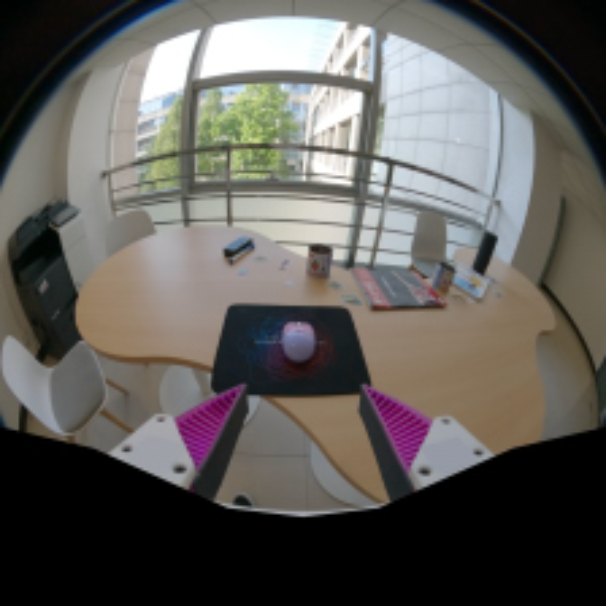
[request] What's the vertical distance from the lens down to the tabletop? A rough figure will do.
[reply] It's 37cm up.
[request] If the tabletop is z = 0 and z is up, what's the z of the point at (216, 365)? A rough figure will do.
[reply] Its height is 0cm.
